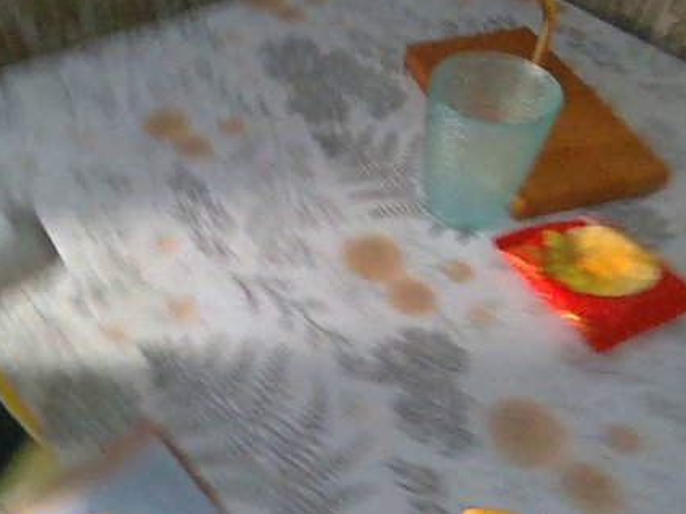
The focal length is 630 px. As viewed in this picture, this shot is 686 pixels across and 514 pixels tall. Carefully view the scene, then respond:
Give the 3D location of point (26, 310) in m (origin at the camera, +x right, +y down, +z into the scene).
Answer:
(-0.200, 0.034, 0.378)

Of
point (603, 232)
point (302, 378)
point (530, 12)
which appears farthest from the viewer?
point (530, 12)

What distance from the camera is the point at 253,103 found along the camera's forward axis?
0.53 m

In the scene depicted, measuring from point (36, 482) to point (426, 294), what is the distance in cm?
25.3

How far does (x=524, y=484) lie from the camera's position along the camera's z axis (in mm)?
325

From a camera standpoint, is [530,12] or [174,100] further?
[530,12]

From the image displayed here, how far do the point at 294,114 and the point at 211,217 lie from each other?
0.13 meters

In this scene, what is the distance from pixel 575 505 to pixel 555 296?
0.12m

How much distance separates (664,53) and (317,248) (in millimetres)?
402

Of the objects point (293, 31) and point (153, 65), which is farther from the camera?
point (293, 31)

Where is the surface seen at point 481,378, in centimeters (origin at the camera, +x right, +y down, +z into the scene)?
(7.9, 7.0, 36.6)

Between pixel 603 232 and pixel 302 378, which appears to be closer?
pixel 302 378

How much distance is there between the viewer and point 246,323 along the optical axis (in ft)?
1.25

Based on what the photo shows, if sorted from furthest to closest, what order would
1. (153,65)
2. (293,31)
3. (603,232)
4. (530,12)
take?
1. (530,12)
2. (293,31)
3. (153,65)
4. (603,232)

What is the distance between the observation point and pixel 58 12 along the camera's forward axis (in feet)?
2.02

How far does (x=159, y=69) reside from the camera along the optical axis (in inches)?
22.15

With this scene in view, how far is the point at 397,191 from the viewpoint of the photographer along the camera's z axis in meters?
0.47

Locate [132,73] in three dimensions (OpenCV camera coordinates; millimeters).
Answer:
(-189, -165, 559)

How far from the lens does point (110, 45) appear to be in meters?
0.59

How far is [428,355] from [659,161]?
242 millimetres

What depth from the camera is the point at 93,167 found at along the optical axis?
18.57 inches

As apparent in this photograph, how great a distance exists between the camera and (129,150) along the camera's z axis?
487 mm

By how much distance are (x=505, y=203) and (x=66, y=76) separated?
395mm
